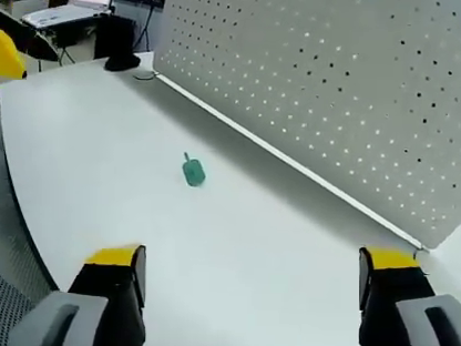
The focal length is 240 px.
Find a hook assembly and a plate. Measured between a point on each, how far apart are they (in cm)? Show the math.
Hook assembly: pixel (194, 170), depth ≈ 29.7 cm
Plate: pixel (357, 78), depth ≈ 29.1 cm
Difference across the image ≈ 25.3 cm
Depth difference = 29.7 − 29.1 = 0.6 cm
Straight-line distance = √(difference across the image² + depth difference²) = √(25.3² + 0.6²) = 25.3 cm
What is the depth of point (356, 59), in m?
0.284
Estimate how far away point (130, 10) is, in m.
2.169
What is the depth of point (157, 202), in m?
0.253
